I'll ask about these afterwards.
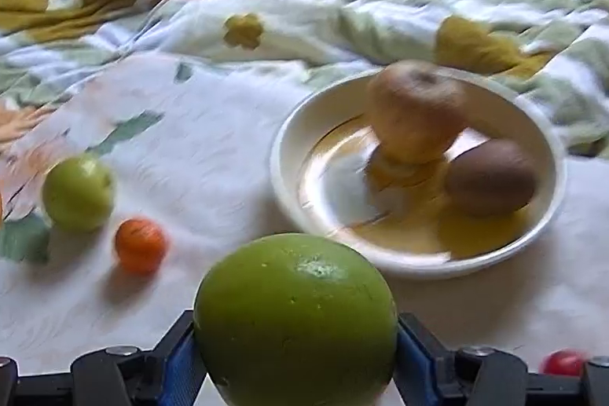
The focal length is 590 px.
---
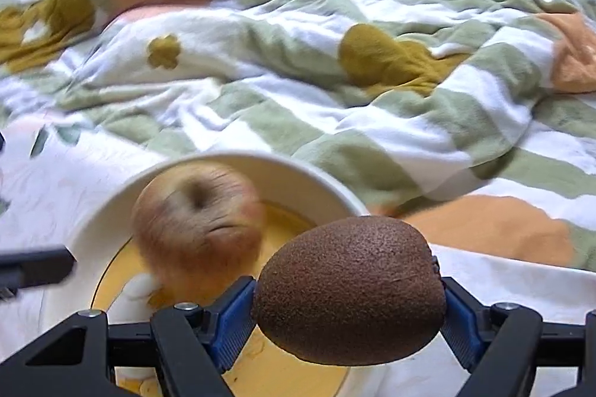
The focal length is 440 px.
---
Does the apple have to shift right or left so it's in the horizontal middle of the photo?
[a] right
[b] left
[a]
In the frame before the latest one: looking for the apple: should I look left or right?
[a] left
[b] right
[b]
